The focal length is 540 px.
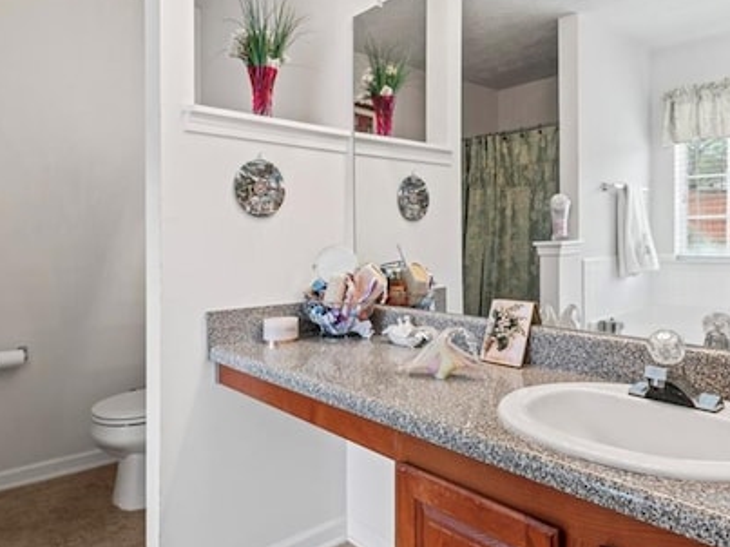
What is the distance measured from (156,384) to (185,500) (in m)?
0.38

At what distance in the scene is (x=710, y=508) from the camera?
0.70 m

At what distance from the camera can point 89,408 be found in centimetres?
275

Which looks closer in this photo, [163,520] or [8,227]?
[163,520]

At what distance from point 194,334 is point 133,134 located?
1.63 m

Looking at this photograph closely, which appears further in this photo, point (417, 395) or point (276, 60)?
point (276, 60)

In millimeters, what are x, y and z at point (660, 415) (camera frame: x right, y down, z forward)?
(561, 268, 1080)

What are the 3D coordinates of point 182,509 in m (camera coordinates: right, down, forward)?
(-0.57, 0.73, 1.70)

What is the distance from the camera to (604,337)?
4.31 feet

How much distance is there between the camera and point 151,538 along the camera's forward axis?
1.70 m

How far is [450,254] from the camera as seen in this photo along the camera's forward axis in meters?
1.83

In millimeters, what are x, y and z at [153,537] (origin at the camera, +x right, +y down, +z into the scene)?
(-657, 808, 1686)

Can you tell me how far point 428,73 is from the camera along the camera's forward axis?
1.85m

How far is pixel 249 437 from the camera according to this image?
1.87 meters

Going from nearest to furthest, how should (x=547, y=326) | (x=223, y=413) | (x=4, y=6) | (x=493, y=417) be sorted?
(x=493, y=417), (x=547, y=326), (x=223, y=413), (x=4, y=6)

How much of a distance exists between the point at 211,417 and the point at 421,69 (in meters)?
1.39

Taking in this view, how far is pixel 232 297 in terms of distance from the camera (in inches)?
69.3

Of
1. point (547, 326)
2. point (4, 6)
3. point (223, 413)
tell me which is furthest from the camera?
point (4, 6)

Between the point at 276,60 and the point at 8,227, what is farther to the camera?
the point at 8,227

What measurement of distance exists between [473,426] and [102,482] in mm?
2293

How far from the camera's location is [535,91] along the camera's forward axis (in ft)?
5.04

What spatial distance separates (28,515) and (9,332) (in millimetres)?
812

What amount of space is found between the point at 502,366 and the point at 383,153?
0.95 m
